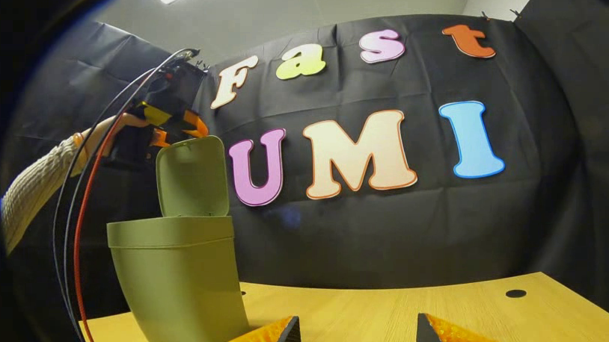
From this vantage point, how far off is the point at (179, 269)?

approx. 292 mm

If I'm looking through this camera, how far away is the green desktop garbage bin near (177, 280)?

approx. 285 mm

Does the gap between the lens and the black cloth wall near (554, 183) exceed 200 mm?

yes

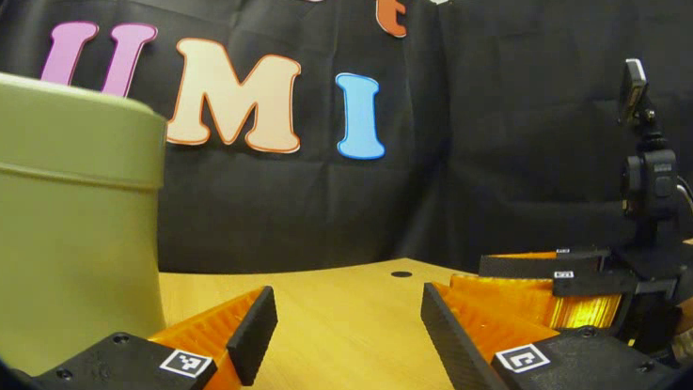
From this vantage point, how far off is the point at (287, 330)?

approx. 408 mm

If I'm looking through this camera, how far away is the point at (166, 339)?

approx. 84 mm

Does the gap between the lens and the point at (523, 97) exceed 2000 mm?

no

